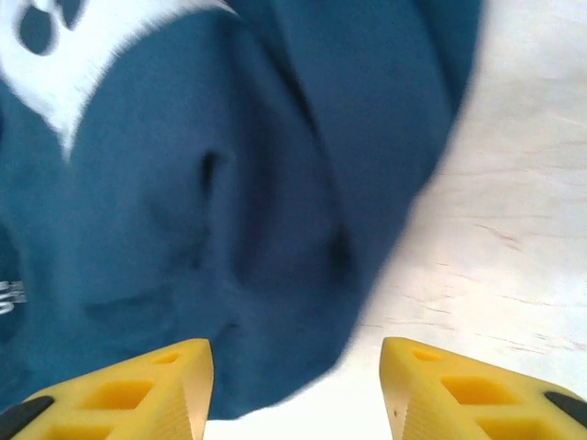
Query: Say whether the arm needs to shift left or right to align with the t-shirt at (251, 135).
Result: left
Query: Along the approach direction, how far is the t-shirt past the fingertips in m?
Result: 0.106
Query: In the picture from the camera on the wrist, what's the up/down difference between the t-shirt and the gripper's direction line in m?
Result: up: 0.033
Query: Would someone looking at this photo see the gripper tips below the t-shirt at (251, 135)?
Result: yes
